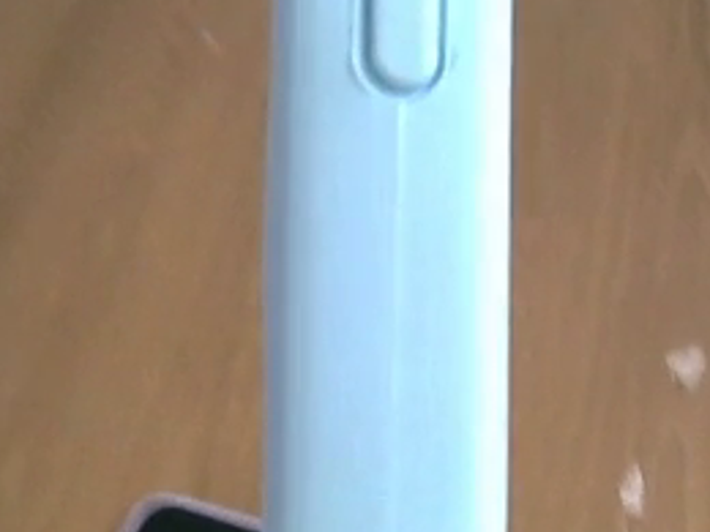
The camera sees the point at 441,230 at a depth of 0.055 m.
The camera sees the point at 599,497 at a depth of 0.436 m.
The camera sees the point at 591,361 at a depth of 0.476 m.
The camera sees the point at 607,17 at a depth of 0.611 m.
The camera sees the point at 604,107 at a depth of 0.569 m.
